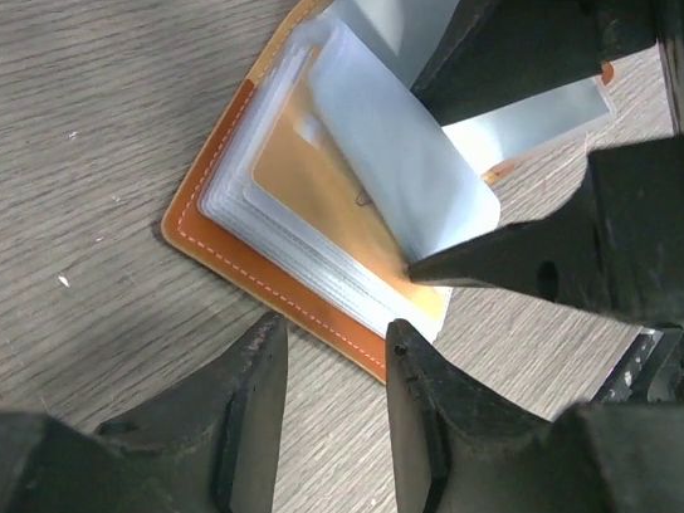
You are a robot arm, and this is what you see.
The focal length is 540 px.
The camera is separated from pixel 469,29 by 143mm.
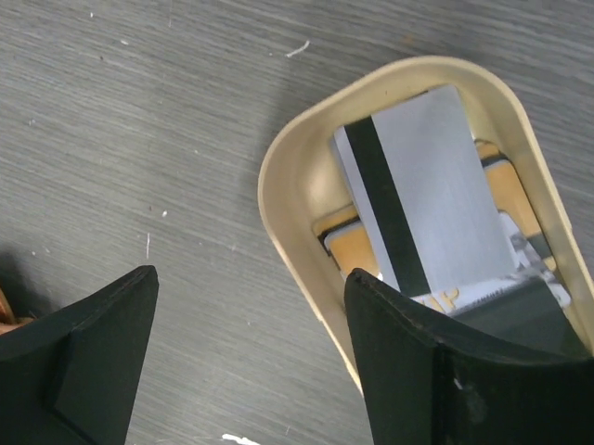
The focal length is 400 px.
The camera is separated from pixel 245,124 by 199mm.
